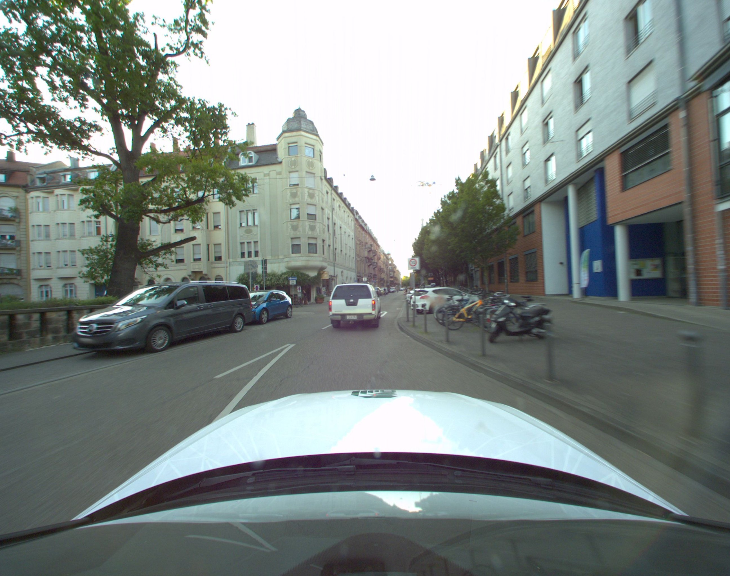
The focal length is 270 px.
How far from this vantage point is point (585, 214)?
54.7ft

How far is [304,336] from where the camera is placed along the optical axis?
9174 mm

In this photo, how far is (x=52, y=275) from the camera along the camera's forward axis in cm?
3504

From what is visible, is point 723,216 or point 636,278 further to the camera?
point 636,278

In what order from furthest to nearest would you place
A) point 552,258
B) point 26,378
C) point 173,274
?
1. point 173,274
2. point 552,258
3. point 26,378

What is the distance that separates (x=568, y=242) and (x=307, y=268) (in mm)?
23153

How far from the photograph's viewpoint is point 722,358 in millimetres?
4242

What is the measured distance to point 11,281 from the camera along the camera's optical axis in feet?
114

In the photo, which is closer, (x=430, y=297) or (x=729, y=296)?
(x=729, y=296)

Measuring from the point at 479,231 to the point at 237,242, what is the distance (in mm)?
25693

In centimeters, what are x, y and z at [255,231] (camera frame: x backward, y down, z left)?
(-3088, -608, 1300)

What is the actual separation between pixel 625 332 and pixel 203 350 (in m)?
10.5

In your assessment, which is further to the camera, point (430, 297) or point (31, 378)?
point (430, 297)

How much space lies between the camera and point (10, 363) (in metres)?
6.14

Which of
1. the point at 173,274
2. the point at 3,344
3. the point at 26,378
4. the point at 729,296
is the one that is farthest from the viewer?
the point at 173,274

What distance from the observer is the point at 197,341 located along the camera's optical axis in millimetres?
8544

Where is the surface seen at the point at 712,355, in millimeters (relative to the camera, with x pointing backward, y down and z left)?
(-4371, 1094, -5470)

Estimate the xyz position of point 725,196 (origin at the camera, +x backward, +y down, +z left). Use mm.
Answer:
(-7911, -2584, -10287)

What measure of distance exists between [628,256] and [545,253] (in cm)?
729

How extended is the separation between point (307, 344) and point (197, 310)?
3638mm

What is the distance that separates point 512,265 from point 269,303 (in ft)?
74.2

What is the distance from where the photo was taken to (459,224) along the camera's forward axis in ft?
68.6

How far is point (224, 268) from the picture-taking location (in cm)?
3138
